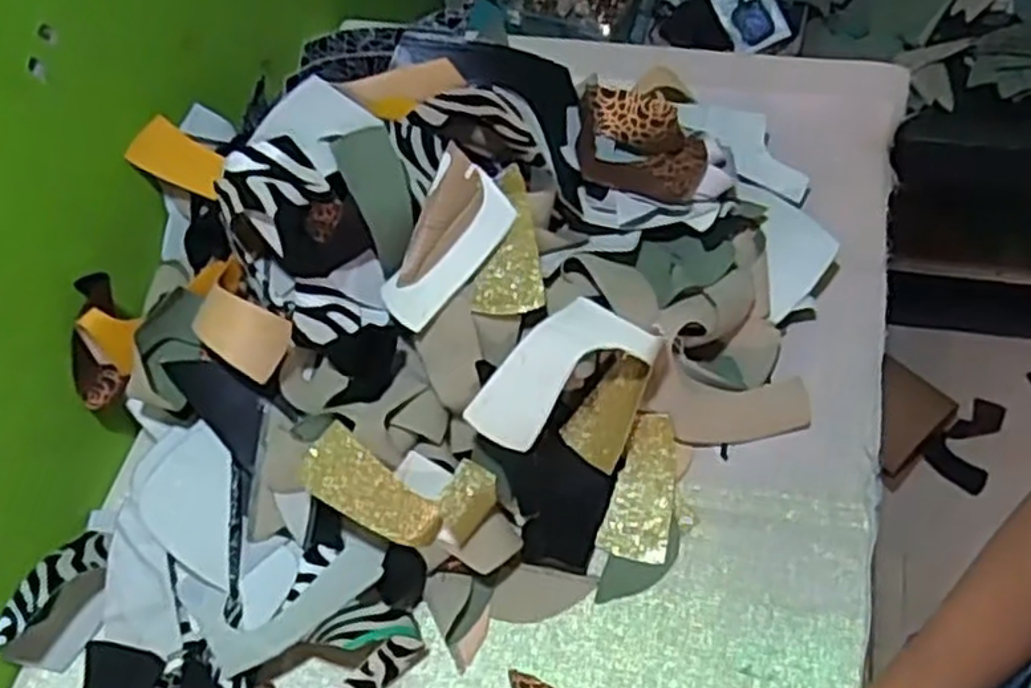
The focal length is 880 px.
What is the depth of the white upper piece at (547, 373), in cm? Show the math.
Endpoints: (475, 431), (630, 321)
Actual span ≈ 13.6 cm
Span in the image = √((630 - 475)² + (431 - 321)²) = 190 px
Distance from the camera = focal length × actual span / span in the image = 880 × 13.6 / 190 = 63.0 cm
